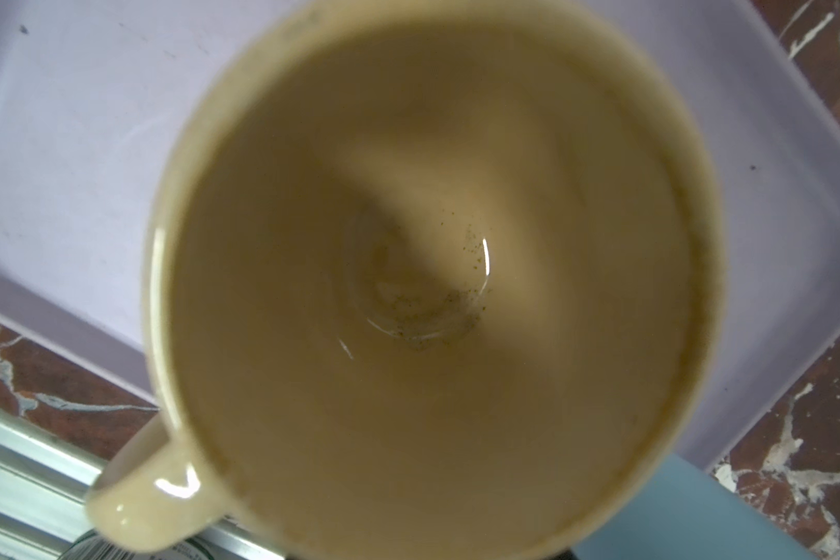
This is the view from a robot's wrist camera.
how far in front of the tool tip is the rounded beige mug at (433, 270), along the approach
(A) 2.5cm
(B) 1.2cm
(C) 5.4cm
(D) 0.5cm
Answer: (C) 5.4cm
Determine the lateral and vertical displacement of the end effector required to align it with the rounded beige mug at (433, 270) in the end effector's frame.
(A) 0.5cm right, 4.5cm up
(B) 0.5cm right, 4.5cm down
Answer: (A) 0.5cm right, 4.5cm up
